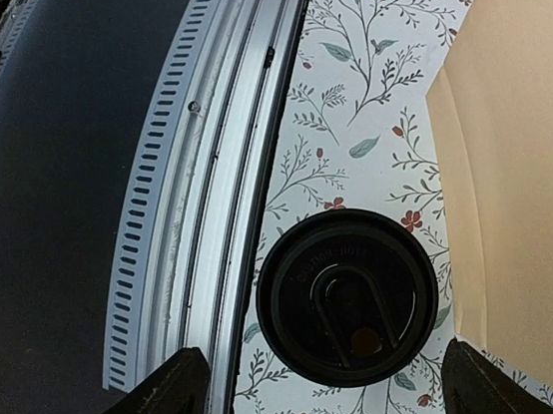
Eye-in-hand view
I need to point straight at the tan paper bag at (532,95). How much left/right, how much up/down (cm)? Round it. right: 9, up: 7
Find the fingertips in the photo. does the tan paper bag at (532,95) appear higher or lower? Higher.
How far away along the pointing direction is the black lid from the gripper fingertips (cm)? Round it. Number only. 5
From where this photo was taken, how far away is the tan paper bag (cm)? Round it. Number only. 13
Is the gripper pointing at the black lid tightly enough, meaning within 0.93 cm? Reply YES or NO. NO.
